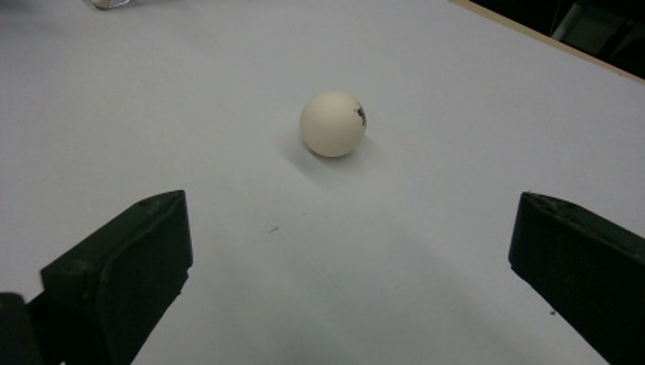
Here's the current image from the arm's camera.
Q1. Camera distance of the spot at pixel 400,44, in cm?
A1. 31.8cm from the camera.

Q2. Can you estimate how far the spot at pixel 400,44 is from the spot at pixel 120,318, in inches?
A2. It's about 12.7in.

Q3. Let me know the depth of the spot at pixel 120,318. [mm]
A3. It's roughly 60mm from the lens.

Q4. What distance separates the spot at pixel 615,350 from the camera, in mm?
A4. It's roughly 66mm from the lens.

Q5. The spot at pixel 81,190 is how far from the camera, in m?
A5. About 0.169m.

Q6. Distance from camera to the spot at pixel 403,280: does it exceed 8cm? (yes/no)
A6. Yes.

